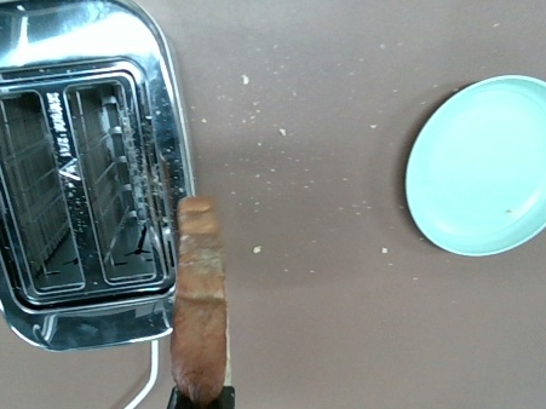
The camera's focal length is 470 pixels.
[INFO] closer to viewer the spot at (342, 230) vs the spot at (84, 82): spot at (84, 82)
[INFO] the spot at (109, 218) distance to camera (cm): 32.9
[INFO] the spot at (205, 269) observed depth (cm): 16.6
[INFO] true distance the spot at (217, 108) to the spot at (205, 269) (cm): 34.2
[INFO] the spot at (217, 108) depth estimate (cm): 48.4
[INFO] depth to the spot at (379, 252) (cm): 56.3
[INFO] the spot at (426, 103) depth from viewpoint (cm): 52.2
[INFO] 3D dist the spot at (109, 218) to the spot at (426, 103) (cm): 36.0
